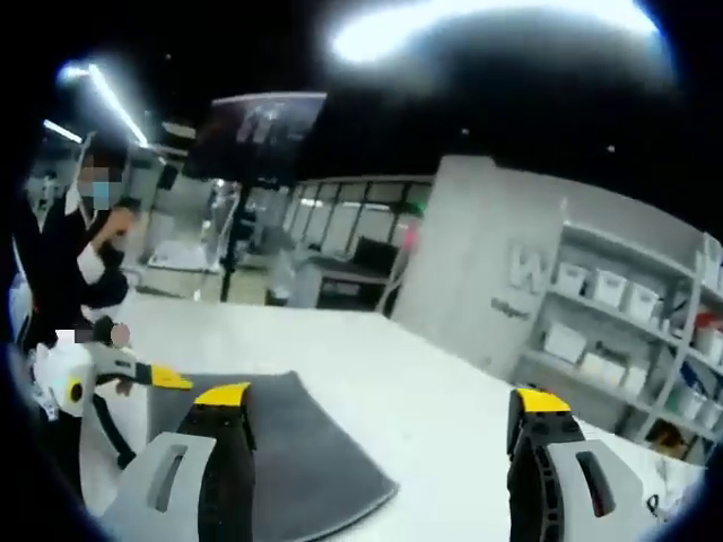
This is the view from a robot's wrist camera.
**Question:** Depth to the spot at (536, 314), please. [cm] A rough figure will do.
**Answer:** 157 centimetres

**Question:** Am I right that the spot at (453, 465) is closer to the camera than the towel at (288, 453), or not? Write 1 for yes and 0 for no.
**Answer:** 0

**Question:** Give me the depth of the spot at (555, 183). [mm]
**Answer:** 1960 millimetres

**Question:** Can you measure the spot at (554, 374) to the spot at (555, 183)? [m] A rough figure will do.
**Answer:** 2.02 metres

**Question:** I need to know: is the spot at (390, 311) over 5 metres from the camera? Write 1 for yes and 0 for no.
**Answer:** 0

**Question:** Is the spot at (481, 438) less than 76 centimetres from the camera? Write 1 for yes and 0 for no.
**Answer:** 1

